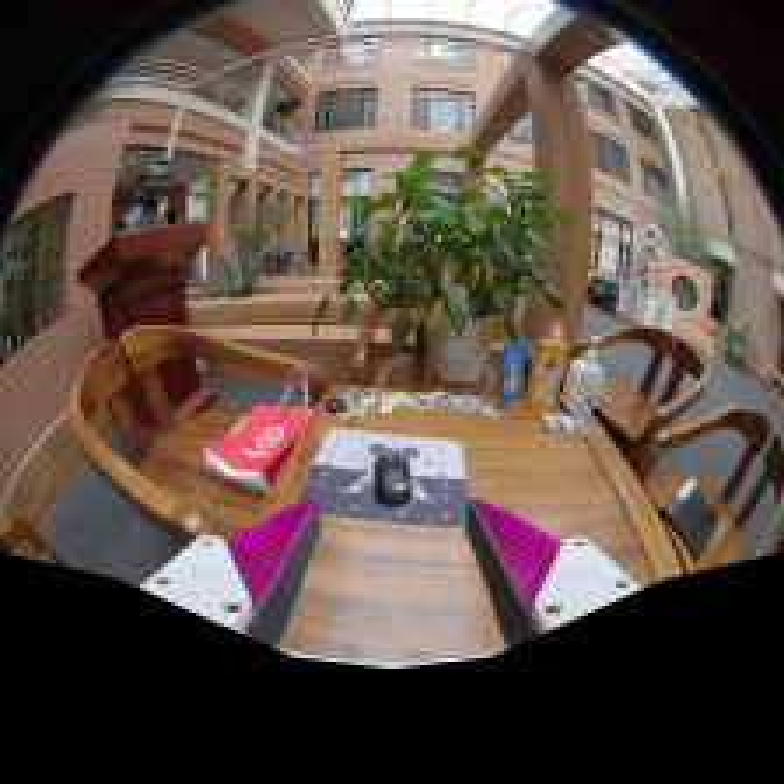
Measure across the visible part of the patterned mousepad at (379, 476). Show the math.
Real size ≈ 25.2 cm
Edge pixels: (311, 469), (464, 486)
Size in the image = √((464 - 311)² + (486 - 469)²) = 154 px
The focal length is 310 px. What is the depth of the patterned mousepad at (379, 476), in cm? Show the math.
Depth = focal length · real size / size in the image = 310 · 25.2 / 154 = 50.7 cm
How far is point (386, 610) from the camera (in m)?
0.278
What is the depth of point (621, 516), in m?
0.378
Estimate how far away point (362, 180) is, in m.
6.037
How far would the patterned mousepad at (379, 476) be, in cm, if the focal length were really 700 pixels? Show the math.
Depth = focal length · real size / size in the image = 700 · 25.2 / 154 = 114.5 cm
